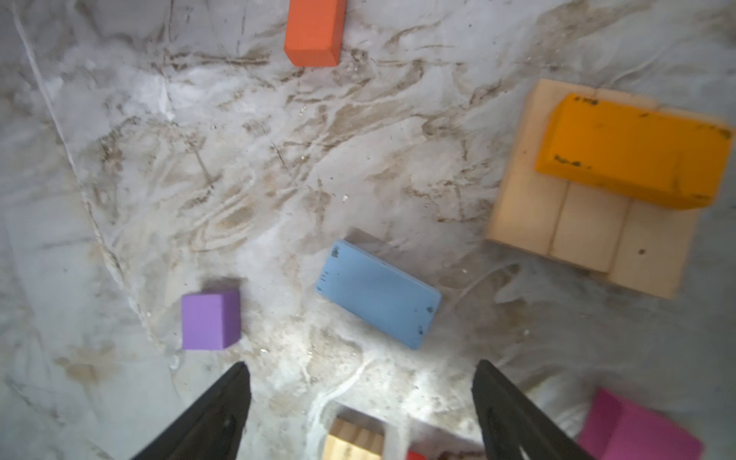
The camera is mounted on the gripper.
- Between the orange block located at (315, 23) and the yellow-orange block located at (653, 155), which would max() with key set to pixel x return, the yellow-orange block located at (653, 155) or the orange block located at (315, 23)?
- The yellow-orange block.
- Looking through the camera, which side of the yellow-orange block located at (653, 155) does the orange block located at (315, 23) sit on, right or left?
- Left.
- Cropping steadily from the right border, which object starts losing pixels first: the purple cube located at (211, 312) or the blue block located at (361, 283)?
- The blue block.
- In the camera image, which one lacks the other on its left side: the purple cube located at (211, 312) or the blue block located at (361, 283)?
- The purple cube.
